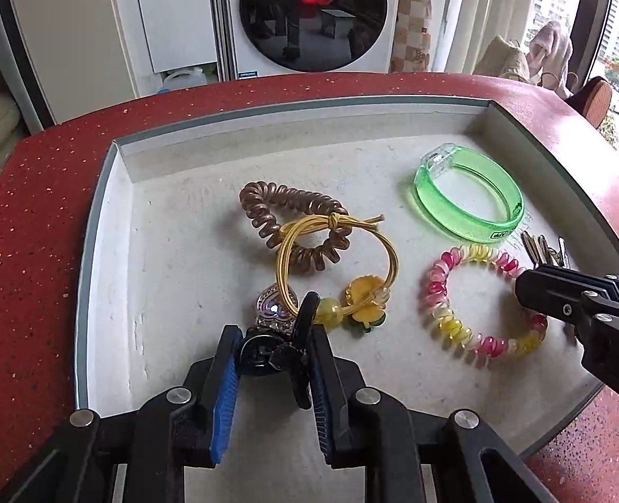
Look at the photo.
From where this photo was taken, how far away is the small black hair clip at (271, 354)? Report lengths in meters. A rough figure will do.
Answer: About 0.11 meters
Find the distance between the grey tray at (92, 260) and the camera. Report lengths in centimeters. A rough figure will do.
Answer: About 12 centimeters
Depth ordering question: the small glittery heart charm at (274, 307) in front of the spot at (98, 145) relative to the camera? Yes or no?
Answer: Yes
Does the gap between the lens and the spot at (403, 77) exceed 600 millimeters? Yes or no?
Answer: No
